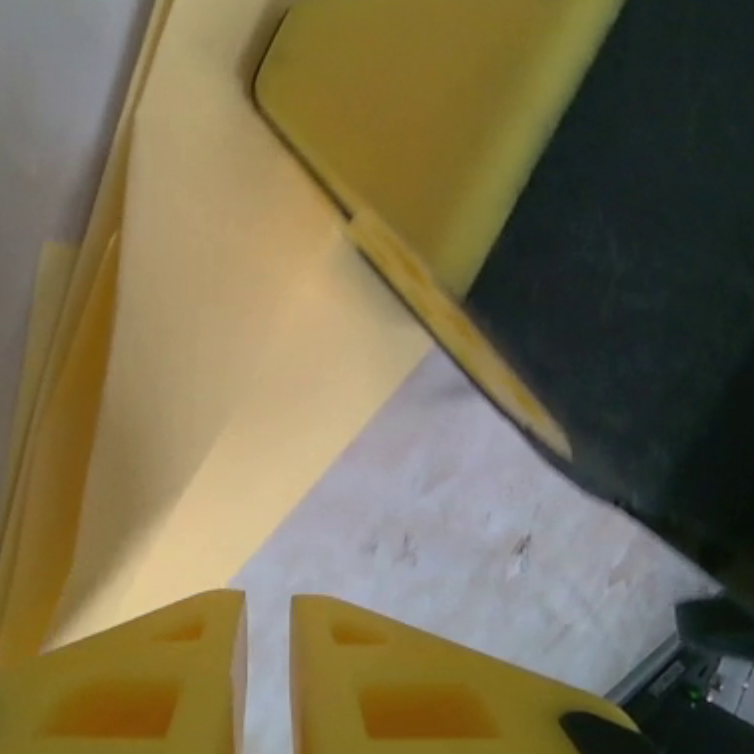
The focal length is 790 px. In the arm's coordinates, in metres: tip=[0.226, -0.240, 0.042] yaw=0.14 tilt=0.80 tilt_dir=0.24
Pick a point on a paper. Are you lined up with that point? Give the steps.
Paper: at (220, 356)
Where the gripper would land if lowered straight down: (130, 531)
Offset right in the picture ≈ 0.017 m
Offset up in the picture ≈ 0.022 m
Picture right, in the arm's axes = (cos(yaw), sin(yaw)) = (cos(0.14), sin(0.14)) = (0.990, 0.140)
Picture up, in the arm's axes = (-sin(yaw), cos(yaw)) = (-0.140, 0.990)
Move = offset right * picture right + offset up * picture up = 0.017 * (0.990, 0.140) + 0.022 * (-0.140, 0.990) = (0.014, 0.024) m
Target = tip + move = (0.226, -0.240) + (0.014, 0.024) = (0.240, -0.216) m
Distance to move = sqrt(0.014^2 + 0.024^2) = 0.028 m
Lined up (within 0.02 m)? 0.028 >= 0.02, so no
